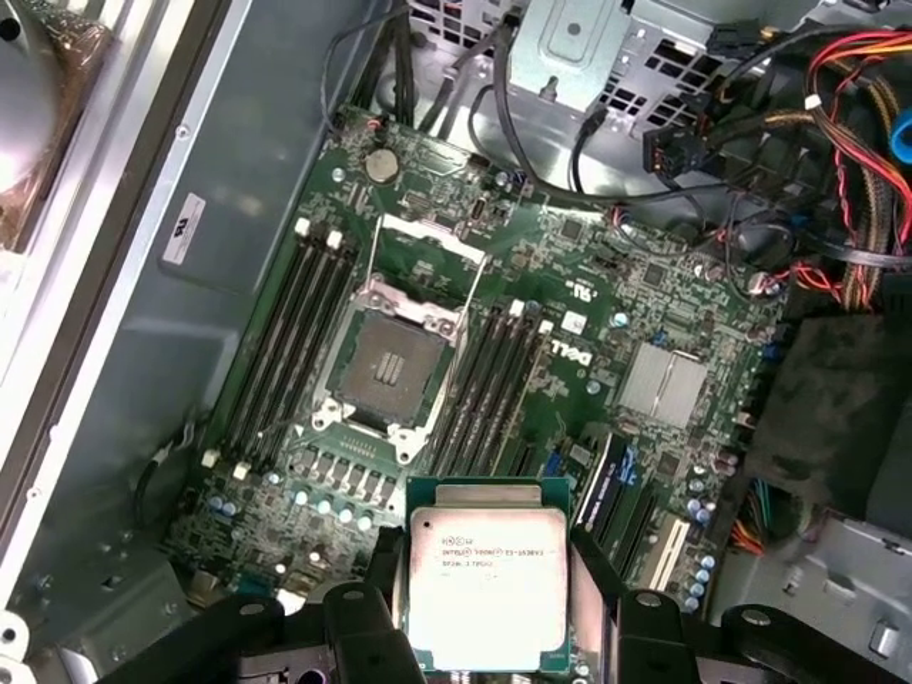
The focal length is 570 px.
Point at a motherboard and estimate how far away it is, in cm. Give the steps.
Pixel: (453, 324)
Edges: (247, 331), (730, 519)
Size in pixels = sqrt((730 - 247)^2 + (519 - 331)^2) = 518 px
True size: about 31.1 cm
Distance = focal length * true size / size in pixels = 570 * 31.1 / 518 = 34.2 cm
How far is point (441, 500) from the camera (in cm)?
15.1
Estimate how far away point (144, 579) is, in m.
0.273
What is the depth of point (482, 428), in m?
0.343
